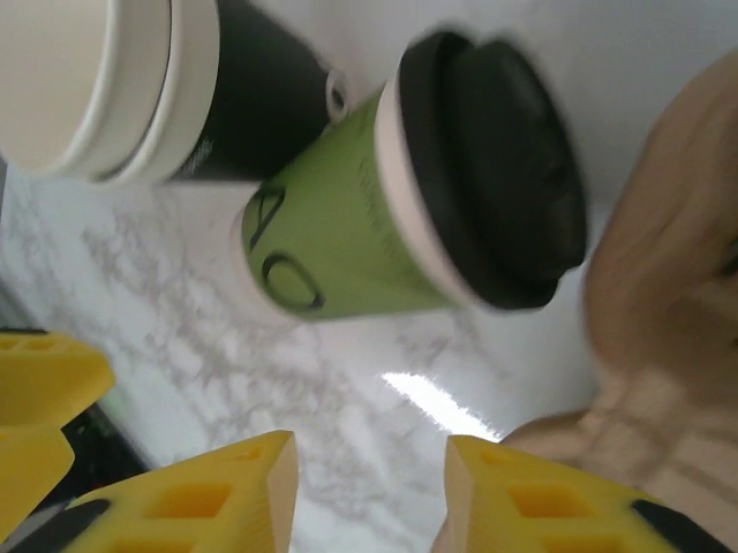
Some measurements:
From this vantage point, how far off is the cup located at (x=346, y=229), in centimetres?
Close to 13.4 centimetres.
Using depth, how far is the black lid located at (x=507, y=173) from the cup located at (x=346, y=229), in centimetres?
Best guess: 4.9 centimetres.
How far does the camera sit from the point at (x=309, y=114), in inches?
7.7 inches, roughly.
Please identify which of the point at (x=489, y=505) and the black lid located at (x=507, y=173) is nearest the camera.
The point at (x=489, y=505) is closest.
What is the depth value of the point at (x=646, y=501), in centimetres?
About 6.4 centimetres from the camera.
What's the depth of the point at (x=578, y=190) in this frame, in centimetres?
Close to 11.8 centimetres.
